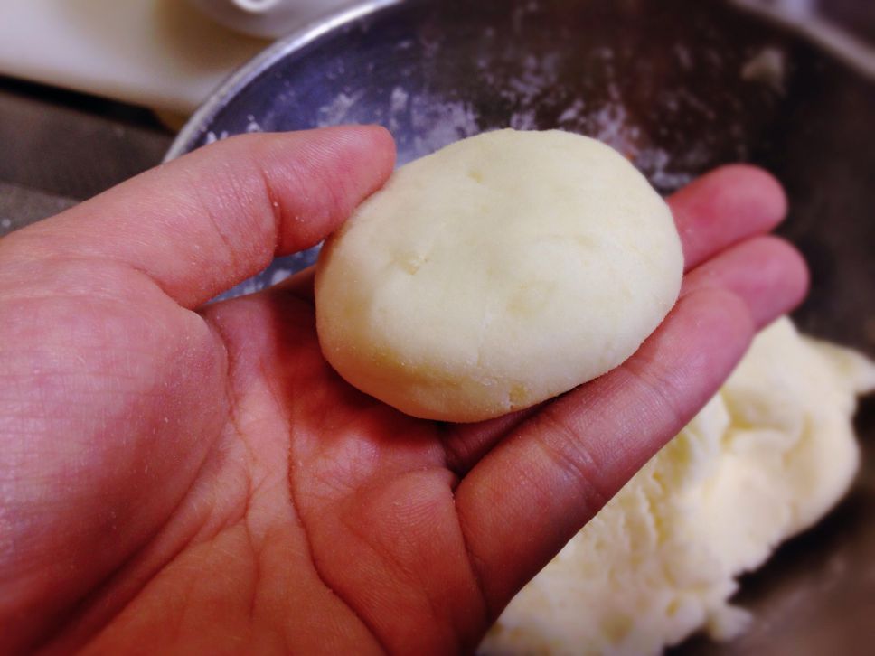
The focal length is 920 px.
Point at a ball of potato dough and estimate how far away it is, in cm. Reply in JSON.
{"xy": [497, 276], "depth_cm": 15.3}
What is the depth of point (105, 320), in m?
0.14
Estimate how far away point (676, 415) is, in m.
0.17
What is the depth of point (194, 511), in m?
0.16
